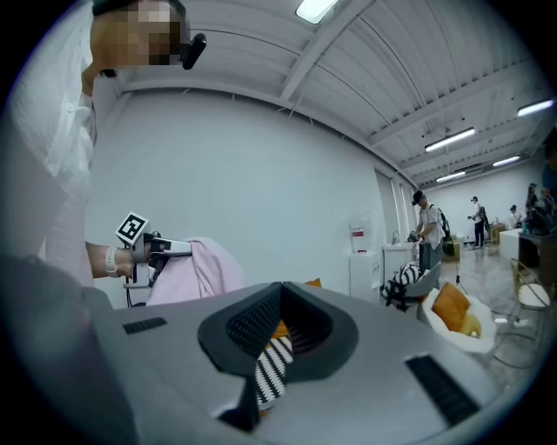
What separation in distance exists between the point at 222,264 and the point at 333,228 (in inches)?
56.40

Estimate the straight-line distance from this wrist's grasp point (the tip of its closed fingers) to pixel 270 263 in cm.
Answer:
105.0

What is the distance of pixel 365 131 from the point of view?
1.876 metres

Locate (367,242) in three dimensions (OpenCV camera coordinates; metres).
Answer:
(1.027, 0.275, 1.385)

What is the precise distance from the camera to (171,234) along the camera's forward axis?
2.651 ft

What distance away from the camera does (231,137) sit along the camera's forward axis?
1.119 m

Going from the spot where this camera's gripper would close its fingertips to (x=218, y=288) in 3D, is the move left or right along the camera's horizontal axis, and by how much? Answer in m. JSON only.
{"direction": "left", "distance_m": 0.120}

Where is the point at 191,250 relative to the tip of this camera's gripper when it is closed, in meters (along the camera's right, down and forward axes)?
(-0.188, 0.014, 0.142)

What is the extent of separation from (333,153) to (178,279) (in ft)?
6.873

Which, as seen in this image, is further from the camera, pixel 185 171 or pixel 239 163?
pixel 239 163

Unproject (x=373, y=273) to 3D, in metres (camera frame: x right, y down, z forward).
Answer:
(1.067, 0.618, 1.269)

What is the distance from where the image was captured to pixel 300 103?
1.335 meters

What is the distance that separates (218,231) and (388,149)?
3.591 meters

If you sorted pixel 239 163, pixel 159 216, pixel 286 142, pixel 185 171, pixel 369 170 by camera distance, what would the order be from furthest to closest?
pixel 369 170
pixel 286 142
pixel 239 163
pixel 185 171
pixel 159 216

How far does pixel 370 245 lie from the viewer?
1.382m

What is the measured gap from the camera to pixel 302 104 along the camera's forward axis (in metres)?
1.347

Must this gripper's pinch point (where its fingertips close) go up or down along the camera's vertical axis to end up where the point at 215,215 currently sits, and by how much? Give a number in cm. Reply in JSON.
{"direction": "up", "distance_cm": 9.0}

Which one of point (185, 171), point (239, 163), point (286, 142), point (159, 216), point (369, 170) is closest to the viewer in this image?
point (159, 216)

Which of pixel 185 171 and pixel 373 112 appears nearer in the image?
pixel 185 171

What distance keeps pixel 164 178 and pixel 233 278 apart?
1.115 metres

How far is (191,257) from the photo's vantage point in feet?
0.808

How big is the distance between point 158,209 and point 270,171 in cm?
101.6

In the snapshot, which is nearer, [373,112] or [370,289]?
[370,289]

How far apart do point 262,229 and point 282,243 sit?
8.85 inches

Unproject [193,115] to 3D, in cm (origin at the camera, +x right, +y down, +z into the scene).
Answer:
(-88.8, -106.6, 97.6)

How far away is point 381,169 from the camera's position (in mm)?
2437

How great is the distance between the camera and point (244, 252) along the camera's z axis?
1028 millimetres
